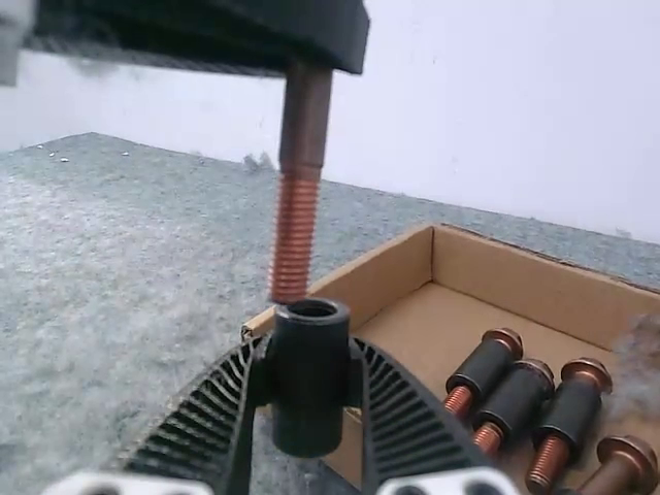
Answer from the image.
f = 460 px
From the camera, how far is the black sleeve at (307, 384)?
~11.3 centimeters

From the camera, how far is point (262, 130)?
~52.1 centimeters

From the camera, how far is point (225, 165)?
~54.2 centimeters

From the camera, how far is point (19, 213)?
~39.4 centimeters

From the camera, how far is point (312, 88)?
~8.4 centimeters

From the camera, how far is point (375, 355)?
~11.8 centimeters

Depth of point (207, 314) from the viewer?
~26.8 centimeters

